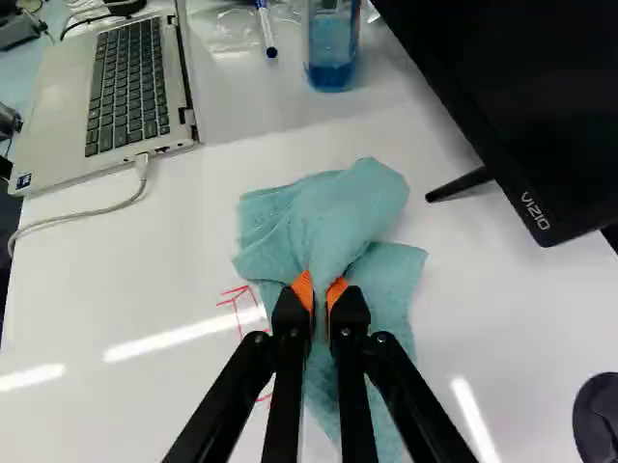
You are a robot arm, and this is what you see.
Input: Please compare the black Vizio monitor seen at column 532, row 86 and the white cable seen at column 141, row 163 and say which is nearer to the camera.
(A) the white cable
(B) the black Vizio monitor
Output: B
